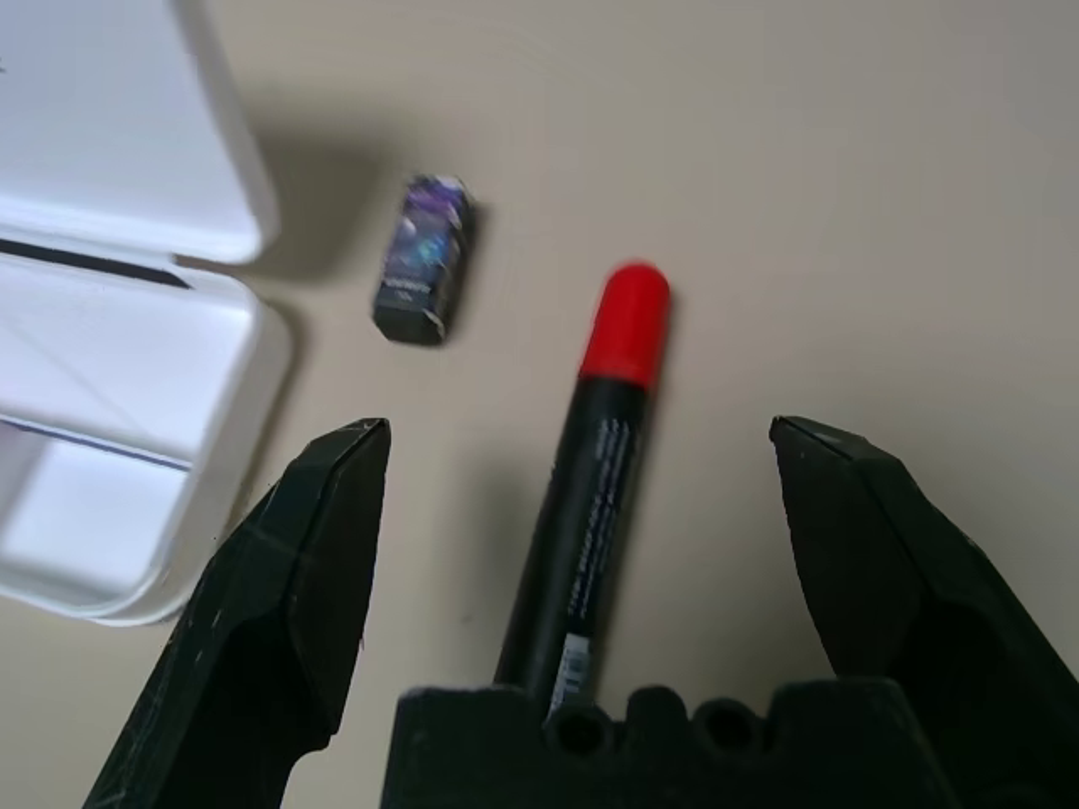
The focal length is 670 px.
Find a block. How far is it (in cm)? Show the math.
Position in the image: (422, 260)
Opposite edges: (406, 343), (447, 177)
Span in pixels = √((447 - 406)² + (343 - 177)²) = 171 px
True span ≈ 4.5 cm
Depth = focal length × true span / span in pixels = 670 × 4.5 / 171 = 17.6 cm
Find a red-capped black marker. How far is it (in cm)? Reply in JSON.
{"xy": [580, 491], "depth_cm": 14.0}
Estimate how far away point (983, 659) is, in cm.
7.2
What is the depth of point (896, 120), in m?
0.18
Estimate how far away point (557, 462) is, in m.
0.14
